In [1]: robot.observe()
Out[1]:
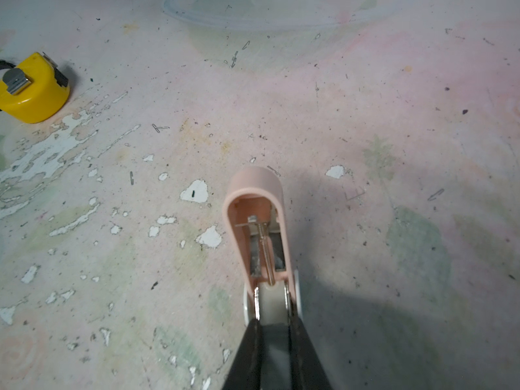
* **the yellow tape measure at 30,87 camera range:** 21.5 centimeters
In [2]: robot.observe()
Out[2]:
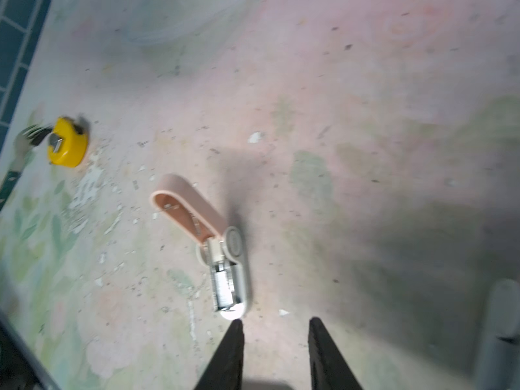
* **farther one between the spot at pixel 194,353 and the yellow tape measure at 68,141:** the yellow tape measure at 68,141
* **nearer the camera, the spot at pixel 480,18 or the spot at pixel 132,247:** the spot at pixel 480,18
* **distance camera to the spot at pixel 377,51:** 16.5 centimeters
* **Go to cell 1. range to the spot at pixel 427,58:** 17.5 centimeters
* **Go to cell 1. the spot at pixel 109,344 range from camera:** 13.2 centimeters
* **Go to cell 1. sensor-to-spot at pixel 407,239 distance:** 12.4 centimeters
